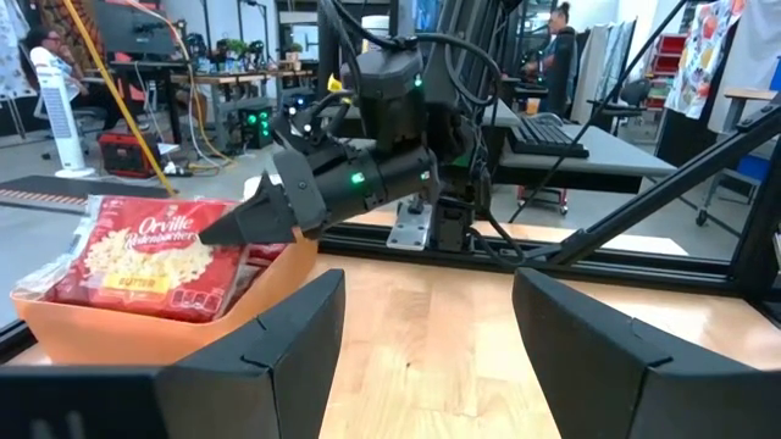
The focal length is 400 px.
- The orange basket at pixel x=88, y=335 lands on which side, right or left, if the image is flipped side-to-side?
= right
- To look directly at the label-side bag at pixel x=144, y=270, should a person facing the camera head-on turn left or right?
= right
